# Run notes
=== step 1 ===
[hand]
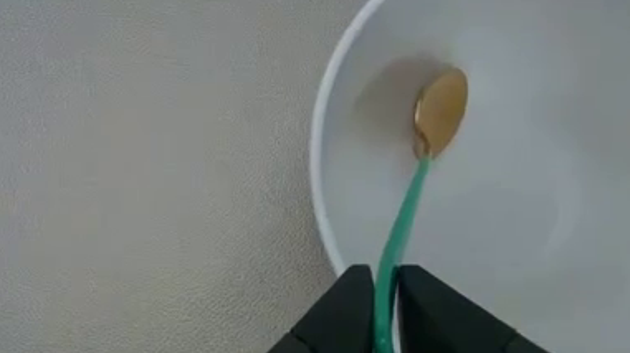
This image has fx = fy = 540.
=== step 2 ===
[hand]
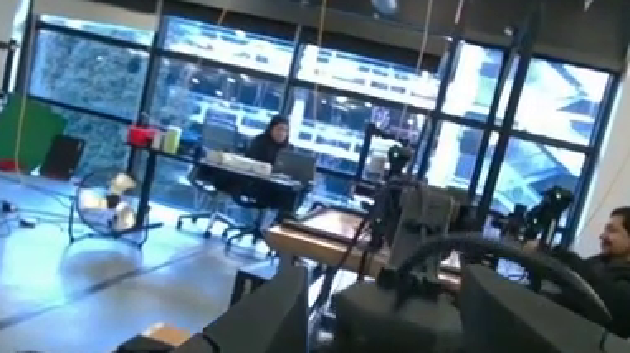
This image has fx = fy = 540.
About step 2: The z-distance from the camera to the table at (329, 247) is 2085 mm.
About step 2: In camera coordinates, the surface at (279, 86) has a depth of 4929 mm.
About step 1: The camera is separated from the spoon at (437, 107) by 220 mm.
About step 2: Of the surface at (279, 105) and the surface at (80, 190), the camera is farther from the surface at (279, 105).
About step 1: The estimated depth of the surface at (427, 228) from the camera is 226 mm.
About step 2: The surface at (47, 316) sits 2731 mm from the camera.
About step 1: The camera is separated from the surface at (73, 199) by 218 mm.
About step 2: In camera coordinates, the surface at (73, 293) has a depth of 3066 mm.
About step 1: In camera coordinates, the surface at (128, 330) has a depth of 211 mm.
